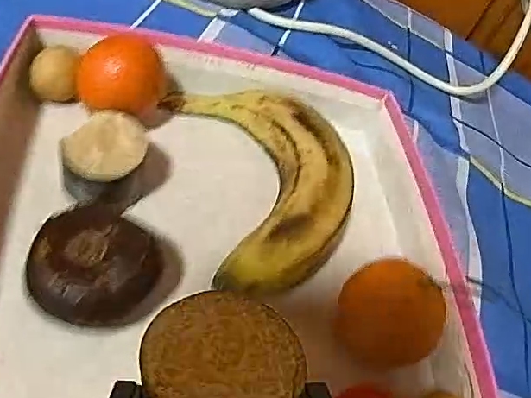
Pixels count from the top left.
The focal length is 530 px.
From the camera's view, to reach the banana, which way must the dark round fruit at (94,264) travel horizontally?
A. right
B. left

A

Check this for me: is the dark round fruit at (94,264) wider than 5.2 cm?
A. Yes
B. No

B

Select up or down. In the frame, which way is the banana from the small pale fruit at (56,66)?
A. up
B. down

B

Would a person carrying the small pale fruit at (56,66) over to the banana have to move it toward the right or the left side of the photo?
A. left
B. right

B

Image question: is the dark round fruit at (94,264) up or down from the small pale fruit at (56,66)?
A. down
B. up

A

